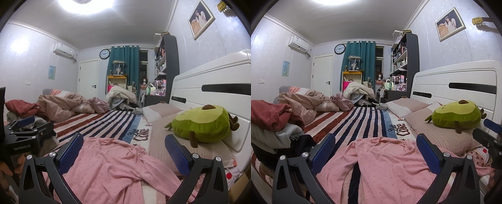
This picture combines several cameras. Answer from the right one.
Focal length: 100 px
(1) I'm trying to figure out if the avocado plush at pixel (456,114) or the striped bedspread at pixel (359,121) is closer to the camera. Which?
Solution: The nearer one is the avocado plush.
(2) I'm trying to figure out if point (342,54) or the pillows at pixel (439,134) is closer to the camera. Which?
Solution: The nearer one is the pillows at pixel (439,134).
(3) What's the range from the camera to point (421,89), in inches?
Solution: Around 51.3 inches.
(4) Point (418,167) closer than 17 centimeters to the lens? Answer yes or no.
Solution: No
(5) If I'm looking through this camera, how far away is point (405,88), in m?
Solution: Close to 1.744 meters.
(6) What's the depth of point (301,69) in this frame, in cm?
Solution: 236.1 centimeters from the camera.
